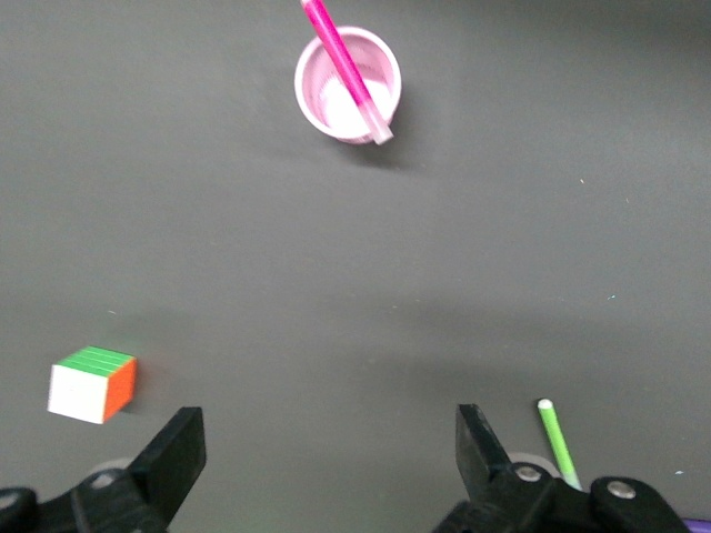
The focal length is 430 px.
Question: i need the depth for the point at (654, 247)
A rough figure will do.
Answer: 47 cm

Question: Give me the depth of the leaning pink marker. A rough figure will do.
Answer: 34 cm

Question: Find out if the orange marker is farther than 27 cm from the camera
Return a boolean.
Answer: not in this picture

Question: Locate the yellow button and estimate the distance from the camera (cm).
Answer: no yellow button in view

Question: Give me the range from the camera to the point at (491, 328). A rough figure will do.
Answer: 49 cm

